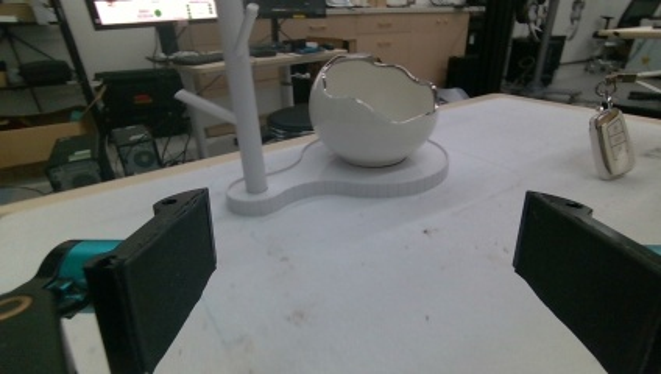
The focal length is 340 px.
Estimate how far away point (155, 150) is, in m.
1.521
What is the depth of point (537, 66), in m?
3.081
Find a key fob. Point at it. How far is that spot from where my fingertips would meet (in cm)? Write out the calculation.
Where the fingertips would meet: at (359, 209), depth ≈ 11.4 cm
Key fob: at (608, 133), depth ≈ 33.6 cm
Ahead = object depth − fingertip depth = 33.6 − 11.4 = 22.2 cm
Right of the fingertips ≈ 26.8 cm
Down from the fingertips ≈ -6.1 cm
Total distance = √(ahead² + right² + down²) = √(22.2² + 26.8² + (-6.1)²) = 35.3 cm
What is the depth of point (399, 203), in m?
0.316
